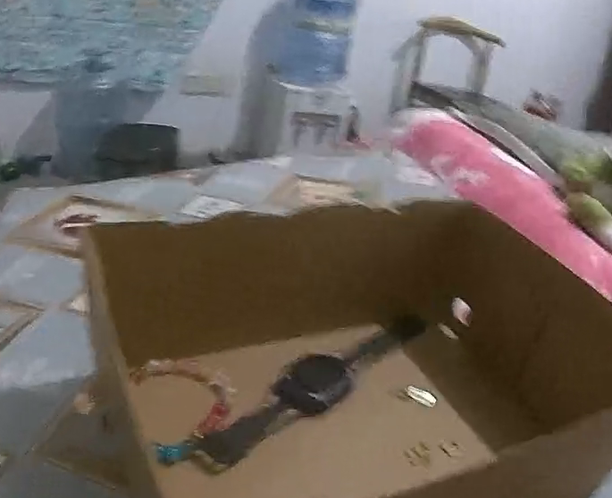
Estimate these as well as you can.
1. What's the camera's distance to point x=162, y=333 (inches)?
That's 14.2in.
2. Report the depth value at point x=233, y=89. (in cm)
It's roughly 207.7cm from the lens.
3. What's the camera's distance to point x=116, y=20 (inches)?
70.8in or so.
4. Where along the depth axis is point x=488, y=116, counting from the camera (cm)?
Close to 95.8cm.
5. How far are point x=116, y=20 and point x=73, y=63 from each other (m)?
The distance is about 0.218m.
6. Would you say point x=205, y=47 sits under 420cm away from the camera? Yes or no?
yes
